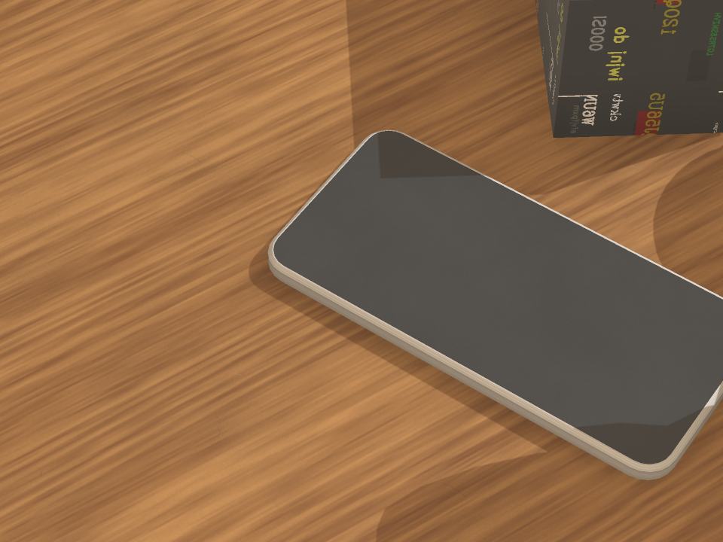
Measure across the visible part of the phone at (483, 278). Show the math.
Physical size ≈ 16.0 cm
Edges: (320, 187), (714, 408)
Size in pixels = √((714 - 320)² + (408 - 187)²) = 452 px
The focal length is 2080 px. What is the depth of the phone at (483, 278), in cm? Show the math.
Distance from the camera = focal length · physical size / size in pixels = 2080 · 16.0 / 452 = 73.6 cm
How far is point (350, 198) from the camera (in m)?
0.73
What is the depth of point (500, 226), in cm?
72.8
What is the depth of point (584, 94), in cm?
74.5
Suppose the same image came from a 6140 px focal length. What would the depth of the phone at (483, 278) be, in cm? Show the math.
Distance from the camera = focal length · physical size / size in pixels = 6140 · 16.0 / 452 = 217.3 cm
